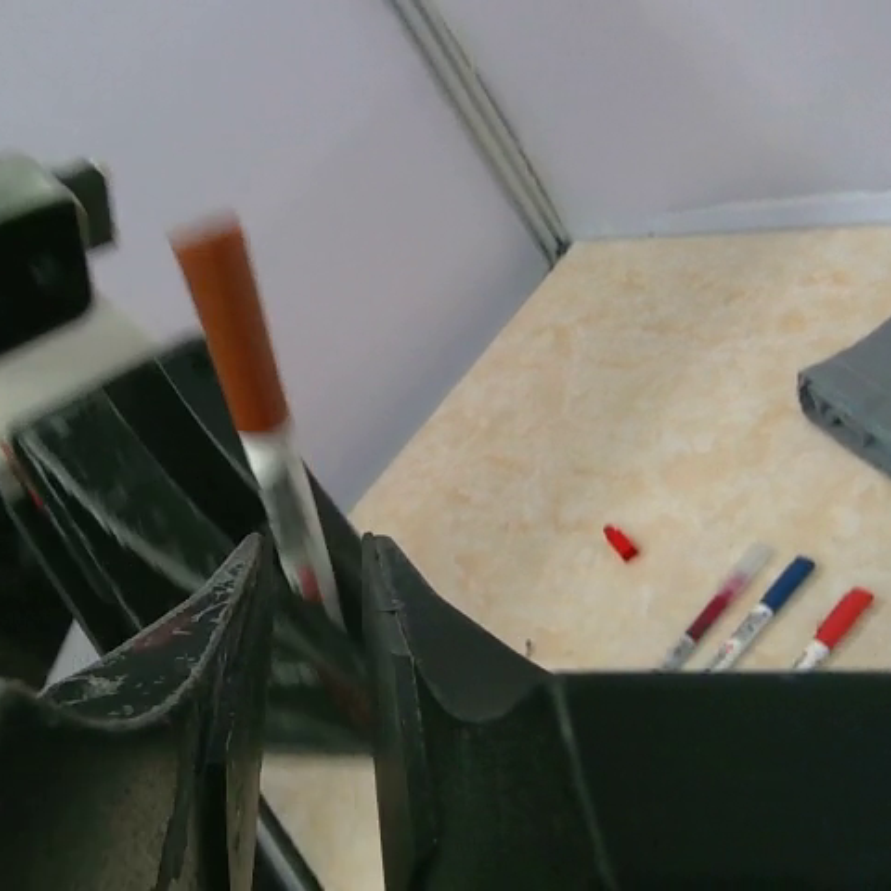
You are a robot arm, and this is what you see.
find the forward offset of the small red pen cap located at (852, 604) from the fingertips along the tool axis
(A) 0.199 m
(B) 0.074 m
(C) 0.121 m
C

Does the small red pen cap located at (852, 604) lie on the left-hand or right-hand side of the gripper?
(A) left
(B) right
B

